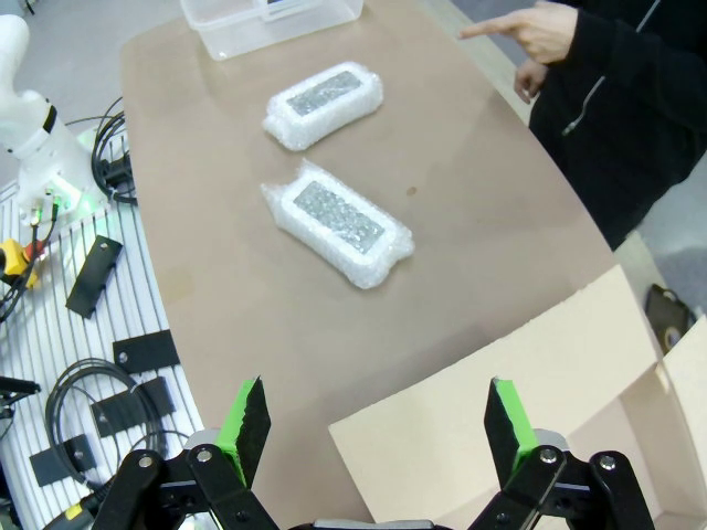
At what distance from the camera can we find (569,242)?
0.51 metres

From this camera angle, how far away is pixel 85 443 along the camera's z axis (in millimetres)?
523

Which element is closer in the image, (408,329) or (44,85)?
(408,329)

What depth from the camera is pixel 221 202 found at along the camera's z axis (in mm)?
516

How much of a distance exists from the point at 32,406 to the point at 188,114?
604mm

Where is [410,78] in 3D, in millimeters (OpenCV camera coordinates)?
(94, -322, 600)

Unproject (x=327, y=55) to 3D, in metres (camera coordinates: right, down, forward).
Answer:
(-0.044, -0.376, 0.617)

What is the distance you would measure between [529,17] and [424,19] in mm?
358

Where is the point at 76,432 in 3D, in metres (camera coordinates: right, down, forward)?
(-0.474, 0.271, 0.531)

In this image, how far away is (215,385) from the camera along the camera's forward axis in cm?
43.6

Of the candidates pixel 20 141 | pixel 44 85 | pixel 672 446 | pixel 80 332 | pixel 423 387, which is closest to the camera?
pixel 423 387

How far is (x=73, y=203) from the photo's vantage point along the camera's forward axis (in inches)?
25.37

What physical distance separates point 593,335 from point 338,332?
28.1 cm

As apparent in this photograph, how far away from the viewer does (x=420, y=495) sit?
301 millimetres

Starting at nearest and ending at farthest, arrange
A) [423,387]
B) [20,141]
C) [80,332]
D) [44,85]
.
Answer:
1. [423,387]
2. [20,141]
3. [80,332]
4. [44,85]

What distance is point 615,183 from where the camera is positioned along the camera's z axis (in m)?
0.58

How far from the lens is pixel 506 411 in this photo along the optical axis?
11.1cm

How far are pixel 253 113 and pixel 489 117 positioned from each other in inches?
14.61

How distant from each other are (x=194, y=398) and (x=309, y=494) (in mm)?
173

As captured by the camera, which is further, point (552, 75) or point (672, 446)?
point (552, 75)

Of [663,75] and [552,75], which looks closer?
[663,75]

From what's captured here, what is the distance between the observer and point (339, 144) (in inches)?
21.69

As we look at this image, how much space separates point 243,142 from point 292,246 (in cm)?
18.7
